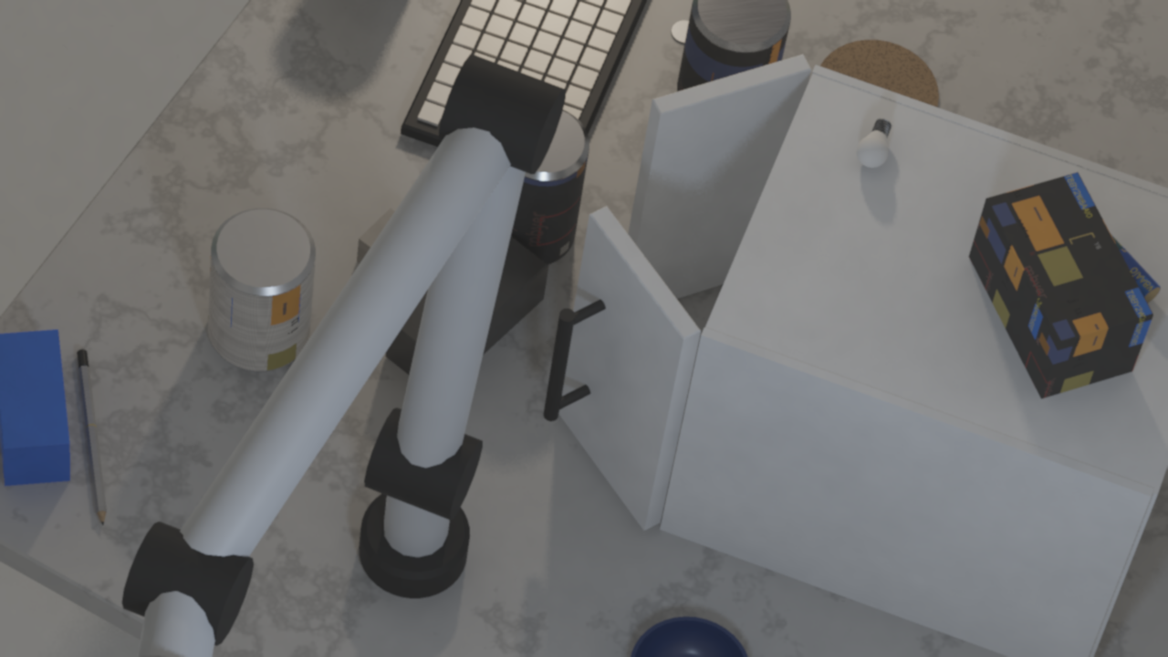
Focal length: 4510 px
the spot at pixel (957, 360) depth estimate: 3.0m.
the spot at pixel (518, 337) depth estimate: 3.3m.
the bulb seen at (875, 145) depth estimate: 3.1m.
the box seen at (1059, 285) depth estimate: 3.0m.
the block seen at (33, 409) depth estimate: 3.2m.
the spot at pixel (427, 88) depth estimate: 3.4m.
